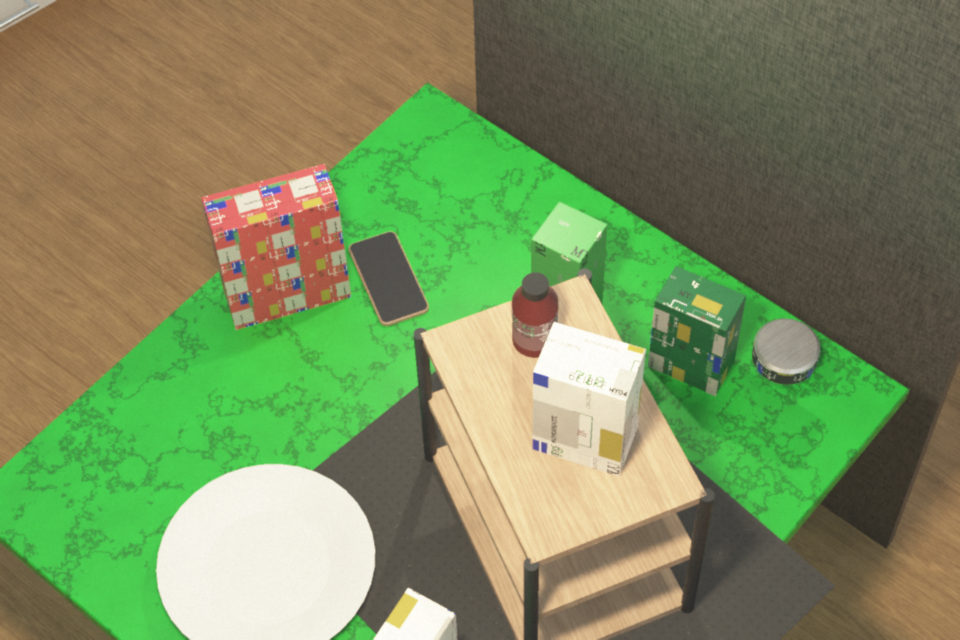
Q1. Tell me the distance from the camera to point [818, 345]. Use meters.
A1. 2.37 m.

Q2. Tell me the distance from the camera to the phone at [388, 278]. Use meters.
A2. 2.48 m.

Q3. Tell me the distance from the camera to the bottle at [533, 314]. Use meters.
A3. 2.01 m.

